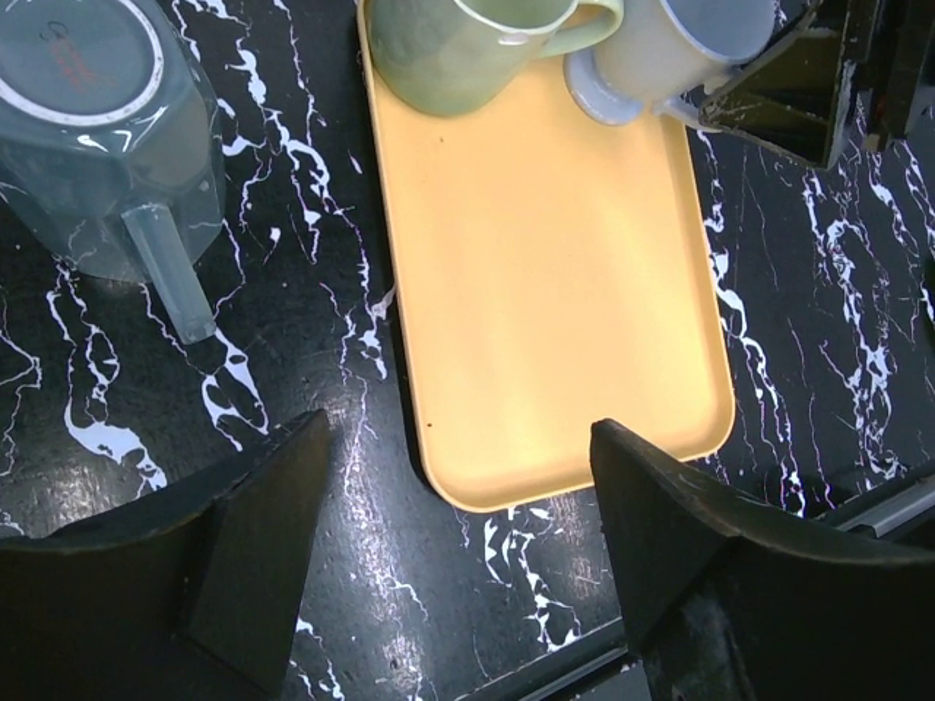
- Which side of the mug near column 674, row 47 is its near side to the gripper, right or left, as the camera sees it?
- Left
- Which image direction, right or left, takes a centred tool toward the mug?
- Right
